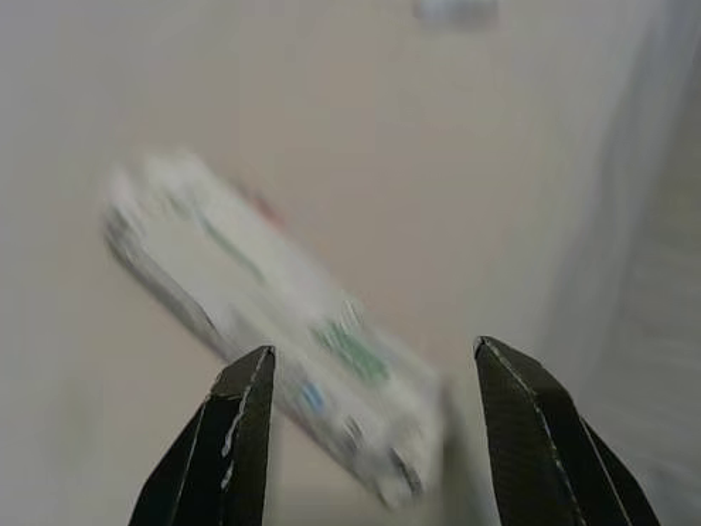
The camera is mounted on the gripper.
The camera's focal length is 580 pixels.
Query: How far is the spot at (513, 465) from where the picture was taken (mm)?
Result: Close to 89 mm.
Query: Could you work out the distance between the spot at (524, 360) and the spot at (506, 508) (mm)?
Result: The distance is about 24 mm.
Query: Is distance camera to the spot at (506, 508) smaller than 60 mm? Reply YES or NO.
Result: NO
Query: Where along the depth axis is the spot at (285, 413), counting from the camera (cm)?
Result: Its depth is about 15.2 cm.
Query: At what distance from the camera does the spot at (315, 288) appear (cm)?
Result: 17.5 cm from the camera.
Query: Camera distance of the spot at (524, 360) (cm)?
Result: The camera is 10.0 cm from the spot at (524, 360).
